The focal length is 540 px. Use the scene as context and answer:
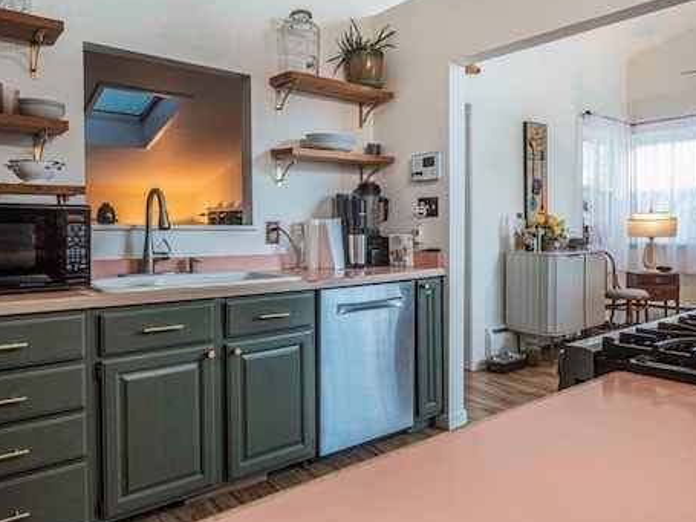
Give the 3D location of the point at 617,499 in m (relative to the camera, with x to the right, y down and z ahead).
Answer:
(0.27, 0.24, 0.53)

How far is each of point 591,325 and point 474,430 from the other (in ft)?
14.2

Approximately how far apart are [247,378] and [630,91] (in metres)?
5.58

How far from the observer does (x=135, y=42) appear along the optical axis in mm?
2571

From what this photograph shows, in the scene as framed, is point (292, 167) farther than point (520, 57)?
No

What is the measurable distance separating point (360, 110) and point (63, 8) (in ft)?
5.34

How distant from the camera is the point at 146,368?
2022 mm

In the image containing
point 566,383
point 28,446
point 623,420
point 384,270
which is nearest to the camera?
point 623,420

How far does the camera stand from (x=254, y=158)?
9.69 feet

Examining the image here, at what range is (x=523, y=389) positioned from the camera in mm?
3675

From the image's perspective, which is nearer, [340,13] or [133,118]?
[340,13]

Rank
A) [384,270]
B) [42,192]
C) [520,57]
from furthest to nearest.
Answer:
[520,57], [384,270], [42,192]

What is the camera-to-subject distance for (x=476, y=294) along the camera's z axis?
426cm

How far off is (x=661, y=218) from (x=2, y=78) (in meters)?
5.33

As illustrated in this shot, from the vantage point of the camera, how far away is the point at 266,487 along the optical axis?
236 cm

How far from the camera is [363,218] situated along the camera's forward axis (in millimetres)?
3065

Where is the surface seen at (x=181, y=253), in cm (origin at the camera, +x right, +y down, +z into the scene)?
(-82, -4, 274)

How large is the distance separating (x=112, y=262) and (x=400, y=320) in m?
1.37

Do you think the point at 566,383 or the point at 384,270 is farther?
the point at 384,270

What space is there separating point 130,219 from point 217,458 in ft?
11.2

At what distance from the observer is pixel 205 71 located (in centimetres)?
285

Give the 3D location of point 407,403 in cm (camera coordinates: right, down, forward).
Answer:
(31, 73, 279)

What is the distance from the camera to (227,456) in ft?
7.30
